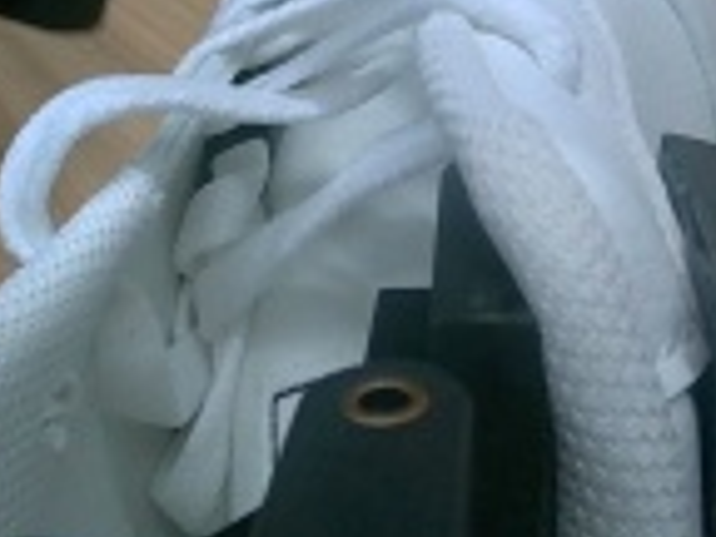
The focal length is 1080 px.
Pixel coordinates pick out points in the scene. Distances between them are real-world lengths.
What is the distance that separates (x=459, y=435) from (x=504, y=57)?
4.0 centimetres

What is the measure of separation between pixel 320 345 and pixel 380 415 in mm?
60

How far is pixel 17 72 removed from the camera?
1.214 ft

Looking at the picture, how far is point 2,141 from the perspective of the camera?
35.5 centimetres

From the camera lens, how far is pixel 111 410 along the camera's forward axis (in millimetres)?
121

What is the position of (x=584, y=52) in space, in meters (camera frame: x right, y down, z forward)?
(0.022, -0.021, 0.101)

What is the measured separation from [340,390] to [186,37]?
0.298 m

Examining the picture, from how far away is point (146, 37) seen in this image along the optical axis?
14.22 inches

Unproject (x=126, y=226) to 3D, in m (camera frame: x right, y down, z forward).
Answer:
(-0.023, -0.005, 0.113)

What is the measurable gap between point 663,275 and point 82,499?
0.210ft

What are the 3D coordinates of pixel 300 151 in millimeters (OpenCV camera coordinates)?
(-6, -13, 125)

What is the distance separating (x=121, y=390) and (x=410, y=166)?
0.129 ft

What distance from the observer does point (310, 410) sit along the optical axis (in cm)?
7.3

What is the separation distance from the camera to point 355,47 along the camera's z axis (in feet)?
0.393

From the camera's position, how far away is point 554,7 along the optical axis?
0.106m

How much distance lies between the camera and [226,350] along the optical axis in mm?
136

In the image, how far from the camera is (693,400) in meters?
0.081
